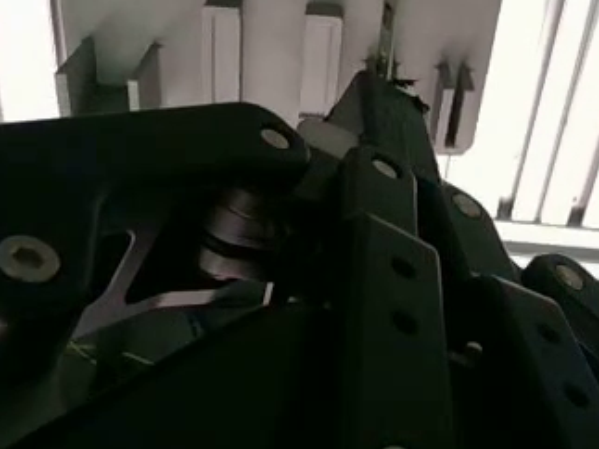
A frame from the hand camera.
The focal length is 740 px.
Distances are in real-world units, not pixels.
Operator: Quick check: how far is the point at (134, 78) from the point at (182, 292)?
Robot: 235 mm.
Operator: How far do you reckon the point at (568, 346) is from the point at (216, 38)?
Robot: 276 mm.
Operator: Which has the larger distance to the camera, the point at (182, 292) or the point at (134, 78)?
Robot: The point at (134, 78).
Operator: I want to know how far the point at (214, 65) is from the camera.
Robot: 348 mm.
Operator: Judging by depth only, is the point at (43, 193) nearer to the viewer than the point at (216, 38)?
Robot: Yes.
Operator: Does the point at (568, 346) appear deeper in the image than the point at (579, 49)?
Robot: No.
